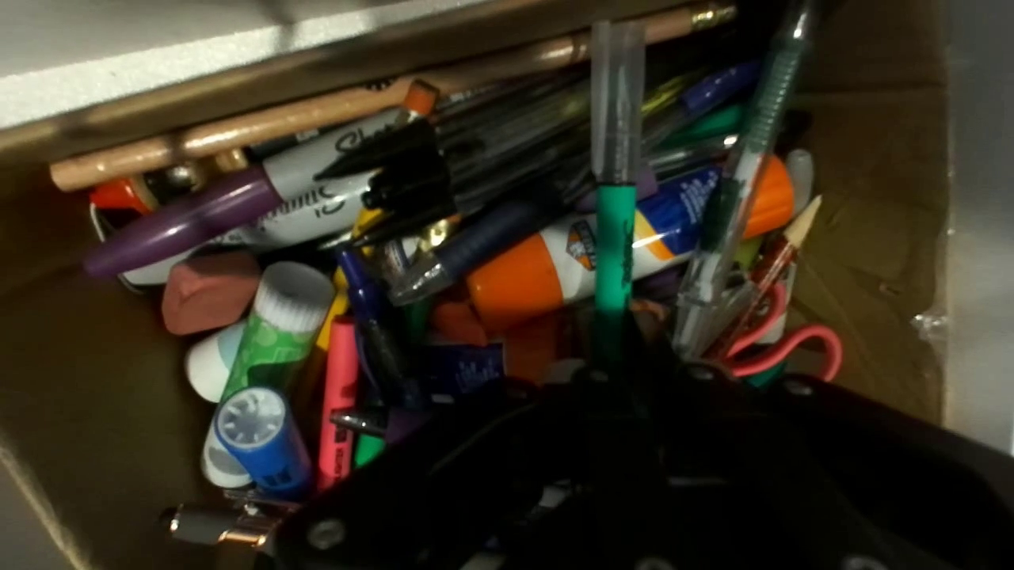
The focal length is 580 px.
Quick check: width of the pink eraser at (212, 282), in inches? 1.1 in
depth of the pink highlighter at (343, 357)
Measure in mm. 170 mm
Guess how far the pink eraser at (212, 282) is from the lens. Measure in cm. 16.0 cm
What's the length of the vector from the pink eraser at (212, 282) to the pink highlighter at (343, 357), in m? 0.041 m
